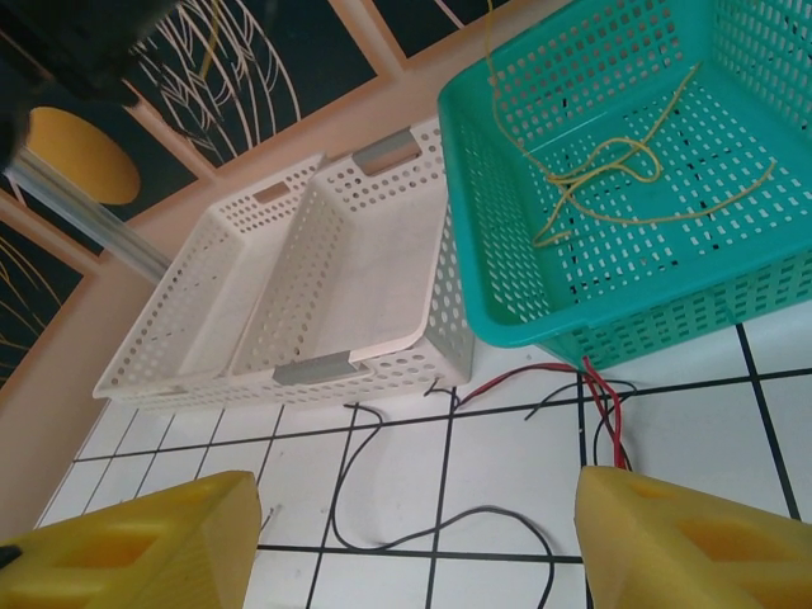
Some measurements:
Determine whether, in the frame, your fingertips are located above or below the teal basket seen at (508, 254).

below

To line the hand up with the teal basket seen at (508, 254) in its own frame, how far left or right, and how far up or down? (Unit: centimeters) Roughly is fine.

right: 7 and down: 6

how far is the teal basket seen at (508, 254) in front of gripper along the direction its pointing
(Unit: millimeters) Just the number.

279

